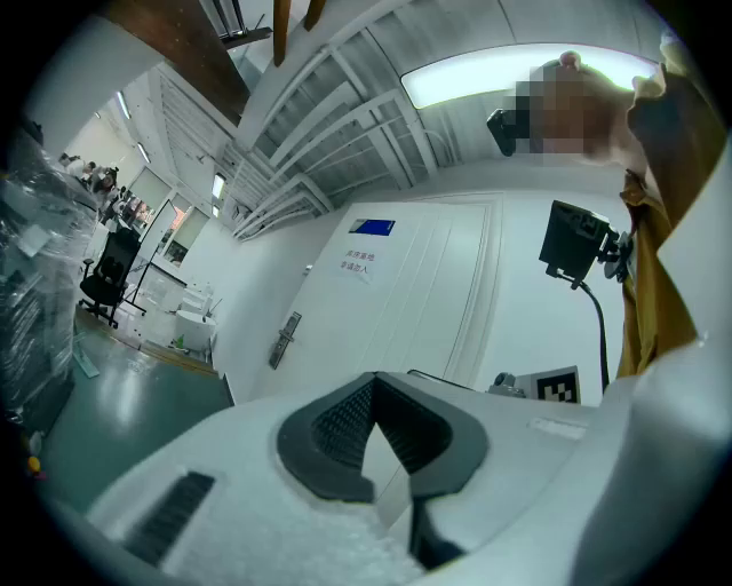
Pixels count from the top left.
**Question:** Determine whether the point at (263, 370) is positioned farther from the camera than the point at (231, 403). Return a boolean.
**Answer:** False

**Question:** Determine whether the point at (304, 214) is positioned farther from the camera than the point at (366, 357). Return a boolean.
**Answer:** True

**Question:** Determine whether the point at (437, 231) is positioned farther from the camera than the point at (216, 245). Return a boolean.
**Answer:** False

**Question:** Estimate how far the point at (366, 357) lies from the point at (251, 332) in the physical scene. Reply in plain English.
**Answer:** About 4.9 feet, straight-line.

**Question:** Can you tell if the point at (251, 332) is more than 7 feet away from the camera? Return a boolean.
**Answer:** False

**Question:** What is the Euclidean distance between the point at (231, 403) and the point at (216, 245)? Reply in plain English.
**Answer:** 16.2 feet

